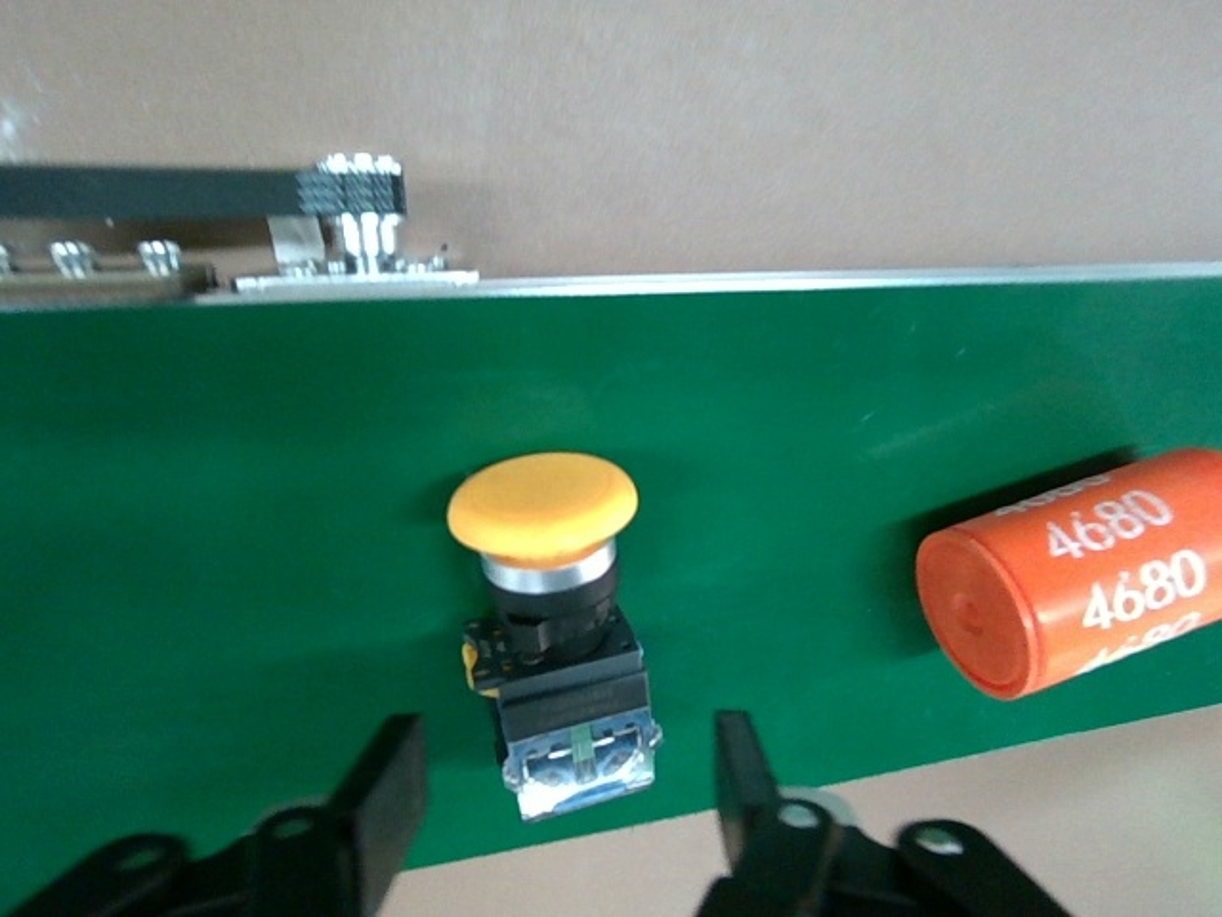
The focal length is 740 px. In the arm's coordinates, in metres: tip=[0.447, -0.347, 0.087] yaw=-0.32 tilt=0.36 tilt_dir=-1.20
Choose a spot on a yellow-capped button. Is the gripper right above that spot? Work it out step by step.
Yellow-capped button: at (541, 511)
Going straight down, the gripper lands at: (570, 746)
Gap right in the image: about -0.002 m
Gap up in the image: about 0.054 m
Image right, in the arm's axes = (cos(yaw), sin(yaw)) = (cos(-0.32), sin(-0.32)) = (0.949, -0.315)
Image up, in the arm's axes = (-sin(yaw), cos(yaw)) = (0.315, 0.949)
Move = gap right * image right + gap up * image up = -0.002 * (0.949, -0.315) + 0.054 * (0.315, 0.949) = (0.015, 0.052) m
New position = tip + move = (0.447, -0.347) + (0.015, 0.052) = (0.462, -0.295) m
Length of the move = sqrt(0.015^2 + 0.052^2) = 0.054 m
Lined up (within 0.02 m)? 0.054 >= 0.02, so no
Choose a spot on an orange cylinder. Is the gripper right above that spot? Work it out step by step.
Orange cylinder: at (1075, 577)
Going straight down, the gripper lands at: (570, 746)
Gap right in the image: about 0.119 m
Gap up in the image: about 0.028 m
Image right, in the arm's axes = (cos(yaw), sin(yaw)) = (cos(-0.32), sin(-0.32)) = (0.949, -0.315)
Image up, in the arm's axes = (-sin(yaw), cos(yaw)) = (0.315, 0.949)
Move = gap right * image right + gap up * image up = 0.119 * (0.949, -0.315) + 0.028 * (0.315, 0.949) = (0.122, -0.011) m
New position = tip + move = (0.447, -0.347) + (0.122, -0.011) = (0.569, -0.358) m
Length of the move = sqrt(0.122^2 + (-0.011)^2) = 0.122 m
Lined up (within 0.02 m)? 0.122 >= 0.02, so no
